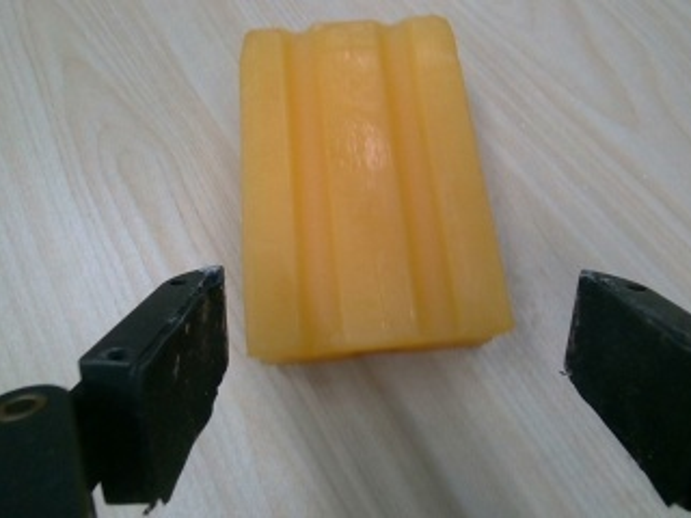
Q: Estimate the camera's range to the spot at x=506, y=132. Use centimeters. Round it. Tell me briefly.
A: The depth is 17 cm.
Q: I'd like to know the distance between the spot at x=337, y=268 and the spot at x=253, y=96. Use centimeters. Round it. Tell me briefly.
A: Best guess: 6 cm.
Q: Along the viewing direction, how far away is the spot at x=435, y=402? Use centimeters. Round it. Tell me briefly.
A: That's 15 cm.
